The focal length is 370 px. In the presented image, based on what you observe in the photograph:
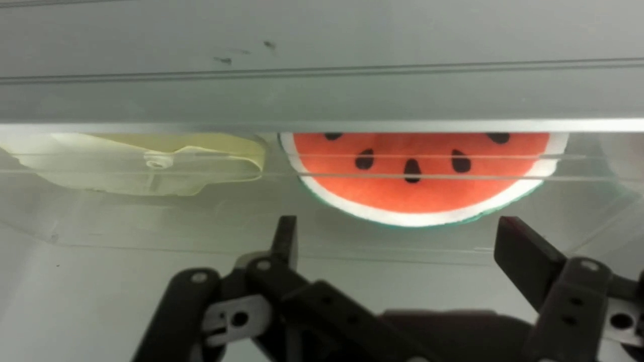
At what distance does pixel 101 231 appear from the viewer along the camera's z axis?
0.28 metres

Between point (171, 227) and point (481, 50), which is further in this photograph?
point (171, 227)

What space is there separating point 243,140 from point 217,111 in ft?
0.36

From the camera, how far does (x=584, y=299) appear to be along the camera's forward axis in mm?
92

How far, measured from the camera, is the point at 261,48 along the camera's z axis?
0.13 metres

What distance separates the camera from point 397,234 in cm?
24.5

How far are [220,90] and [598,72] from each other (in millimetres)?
114

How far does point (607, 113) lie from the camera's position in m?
0.10

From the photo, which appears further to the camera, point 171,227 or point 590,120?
point 171,227

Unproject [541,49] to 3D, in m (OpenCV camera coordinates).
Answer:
(0.066, -0.040, 0.113)

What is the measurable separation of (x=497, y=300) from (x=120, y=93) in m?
0.22

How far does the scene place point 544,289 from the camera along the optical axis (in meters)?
0.13

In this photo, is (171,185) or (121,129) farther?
(171,185)

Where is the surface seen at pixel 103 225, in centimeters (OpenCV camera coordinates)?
(-16.3, 3.3, 27.5)

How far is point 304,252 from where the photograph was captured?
24.9 cm

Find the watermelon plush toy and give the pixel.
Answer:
(417,196)

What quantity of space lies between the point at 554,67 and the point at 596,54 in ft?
0.04

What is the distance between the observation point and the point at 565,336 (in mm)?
78
